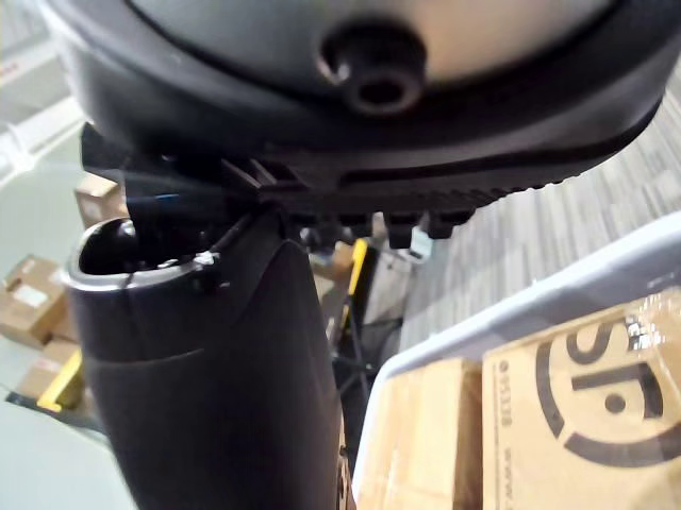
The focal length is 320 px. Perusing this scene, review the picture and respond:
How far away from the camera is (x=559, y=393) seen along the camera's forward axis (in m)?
0.181

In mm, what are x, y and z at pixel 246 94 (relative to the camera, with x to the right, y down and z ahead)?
(-15, -25, 49)

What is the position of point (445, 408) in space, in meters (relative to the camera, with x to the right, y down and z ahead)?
(0.075, 0.113, 0.244)

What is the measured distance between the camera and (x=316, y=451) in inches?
2.93

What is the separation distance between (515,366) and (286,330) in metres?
0.201

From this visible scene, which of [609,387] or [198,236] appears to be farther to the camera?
[609,387]

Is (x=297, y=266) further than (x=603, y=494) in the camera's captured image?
No

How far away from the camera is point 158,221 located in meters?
0.059

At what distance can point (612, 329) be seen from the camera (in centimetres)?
17.1

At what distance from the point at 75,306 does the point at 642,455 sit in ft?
0.674

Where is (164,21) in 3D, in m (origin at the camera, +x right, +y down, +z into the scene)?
(-0.025, -0.033, 0.043)

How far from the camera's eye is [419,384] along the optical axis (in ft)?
0.924

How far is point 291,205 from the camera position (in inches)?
2.78

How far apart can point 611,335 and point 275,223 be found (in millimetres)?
193

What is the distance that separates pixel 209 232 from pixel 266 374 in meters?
0.029

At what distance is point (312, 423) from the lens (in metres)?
0.072

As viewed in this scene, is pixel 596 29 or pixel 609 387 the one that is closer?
pixel 596 29

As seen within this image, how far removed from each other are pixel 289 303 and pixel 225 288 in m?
0.018

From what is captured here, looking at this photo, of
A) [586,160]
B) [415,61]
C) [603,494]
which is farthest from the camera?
[603,494]

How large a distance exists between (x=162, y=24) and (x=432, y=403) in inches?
10.89

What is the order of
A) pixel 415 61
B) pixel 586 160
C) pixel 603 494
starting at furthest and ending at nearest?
pixel 603 494 → pixel 586 160 → pixel 415 61

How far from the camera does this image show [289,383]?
0.065 meters

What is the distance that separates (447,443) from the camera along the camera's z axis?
0.753 ft
